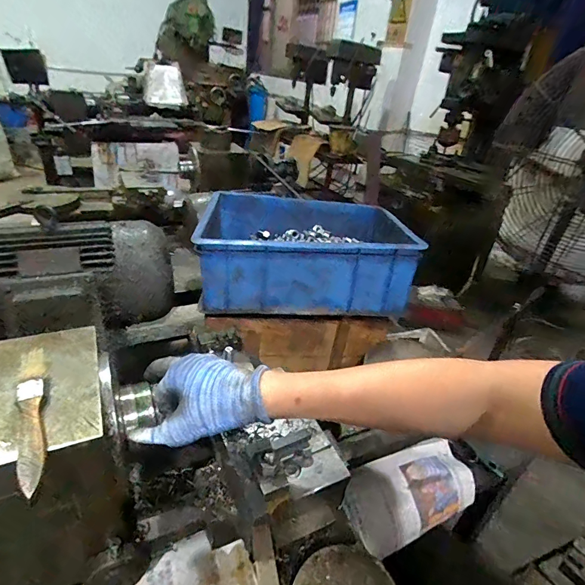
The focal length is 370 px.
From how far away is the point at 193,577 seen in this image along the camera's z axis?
1.488 ft

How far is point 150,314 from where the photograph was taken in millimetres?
689

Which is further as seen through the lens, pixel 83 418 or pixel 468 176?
pixel 468 176

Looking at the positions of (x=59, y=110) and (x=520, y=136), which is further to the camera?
(x=59, y=110)

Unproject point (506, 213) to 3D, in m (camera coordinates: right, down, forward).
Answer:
(0.849, -0.314, 1.483)

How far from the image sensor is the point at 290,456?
39.8cm

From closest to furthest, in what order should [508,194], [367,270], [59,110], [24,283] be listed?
[24,283] < [367,270] < [508,194] < [59,110]

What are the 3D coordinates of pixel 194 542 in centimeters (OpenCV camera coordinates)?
(-12.3, 31.4, 47.0)

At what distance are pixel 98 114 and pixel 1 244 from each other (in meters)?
2.298

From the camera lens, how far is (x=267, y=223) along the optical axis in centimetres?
87.7

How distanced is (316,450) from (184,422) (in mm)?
165

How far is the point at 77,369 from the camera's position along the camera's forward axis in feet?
1.160

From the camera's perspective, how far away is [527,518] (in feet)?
4.608

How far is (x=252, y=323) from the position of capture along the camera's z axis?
68.9cm

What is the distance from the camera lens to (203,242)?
597 mm

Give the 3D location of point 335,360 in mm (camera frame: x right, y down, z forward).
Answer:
(87, 137, 748)

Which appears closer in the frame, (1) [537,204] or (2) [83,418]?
(2) [83,418]

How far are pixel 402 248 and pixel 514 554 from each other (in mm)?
1436

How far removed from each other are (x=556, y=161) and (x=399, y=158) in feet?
4.346

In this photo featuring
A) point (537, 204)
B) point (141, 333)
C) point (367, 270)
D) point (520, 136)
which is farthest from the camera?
point (537, 204)

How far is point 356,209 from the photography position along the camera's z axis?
34.77 inches

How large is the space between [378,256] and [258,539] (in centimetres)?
44.8

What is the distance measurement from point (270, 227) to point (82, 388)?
0.609m
